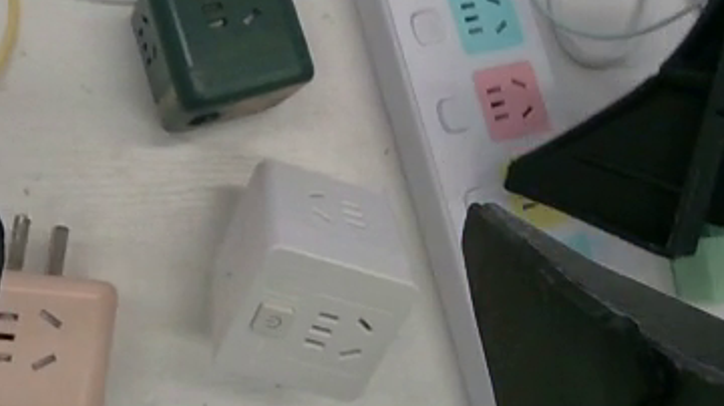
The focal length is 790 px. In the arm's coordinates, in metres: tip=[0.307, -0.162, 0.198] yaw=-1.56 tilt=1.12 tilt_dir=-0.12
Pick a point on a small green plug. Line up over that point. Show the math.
Small green plug: pixel (718, 268)
Going straight down, the gripper lands at: (126, 262)
Gap right in the picture ≈ 0.284 m
Gap up in the picture ≈ 0.000 m
Picture right, in the arm's axes = (cos(yaw), sin(yaw)) = (cos(-1.56), sin(-1.56)) = (0.011, -1.000)
Picture up, in the arm's axes = (-sin(yaw), cos(yaw)) = (1.000, 0.011)
Move = gap right · picture right + gap up · picture up = 0.284 · (0.011, -1.000) + 0.000 · (1.000, 0.011) = (0.003, -0.284) m
New position = tip + move = (0.307, -0.162) + (0.003, -0.284) = (0.310, -0.446) m
Length of the move = √(0.003² + (-0.284)²) = 0.284 m
Already lined up (within 0.02 m)? 0.284 ≥ 0.02, so no
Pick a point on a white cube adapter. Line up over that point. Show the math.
White cube adapter: pixel (306, 284)
Going straight down, the gripper lands at: (126, 262)
Gap right in the picture ≈ 0.053 m
Gap up in the picture ≈ -0.010 m
Picture right, in the arm's axes = (cos(yaw), sin(yaw)) = (cos(-1.56), sin(-1.56)) = (0.011, -1.000)
Picture up, in the arm's axes = (-sin(yaw), cos(yaw)) = (1.000, 0.011)
Move = gap right · picture right + gap up · picture up = 0.053 · (0.011, -1.000) + (-0.010) · (1.000, 0.011) = (-0.009, -0.053) m
New position = tip + move = (0.307, -0.162) + (-0.009, -0.053) = (0.298, -0.215) m
Length of the move = √((-0.009)² + (-0.053)²) = 0.054 m
Already lined up (within 0.02 m)? 0.054 ≥ 0.02, so no
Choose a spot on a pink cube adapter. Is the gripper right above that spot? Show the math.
Pink cube adapter: pixel (37, 362)
Going straight down, the gripper lands at: (126, 262)
Gap right in the picture ≈ -0.033 m
Gap up in the picture ≈ -0.036 m
Picture right, in the arm's axes = (cos(yaw), sin(yaw)) = (cos(-1.56), sin(-1.56)) = (0.011, -1.000)
Picture up, in the arm's axes = (-sin(yaw), cos(yaw)) = (1.000, 0.011)
Move = gap right · picture right + gap up · picture up = -0.033 · (0.011, -1.000) + (-0.036) · (1.000, 0.011) = (-0.036, 0.033) m
New position = tip + move = (0.307, -0.162) + (-0.036, 0.033) = (0.271, -0.129) m
Length of the move = √((-0.036)² + 0.033²) = 0.049 m
Lined up (within 0.02 m)? 0.049 ≥ 0.02, so no
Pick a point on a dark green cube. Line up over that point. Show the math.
Dark green cube: pixel (224, 39)
Going straight down, the gripper lands at: (126, 262)
Gap right in the picture ≈ 0.026 m
Gap up in the picture ≈ 0.081 m
Picture right, in the arm's axes = (cos(yaw), sin(yaw)) = (cos(-1.56), sin(-1.56)) = (0.011, -1.000)
Picture up, in the arm's axes = (-sin(yaw), cos(yaw)) = (1.000, 0.011)
Move = gap right · picture right + gap up · picture up = 0.026 · (0.011, -1.000) + 0.081 · (1.000, 0.011) = (0.081, -0.025) m
New position = tip + move = (0.307, -0.162) + (0.081, -0.025) = (0.388, -0.187) m
Length of the move = √(0.081² + (-0.025)²) = 0.085 m
Already lined up (within 0.02 m)? 0.085 ≥ 0.02, so no
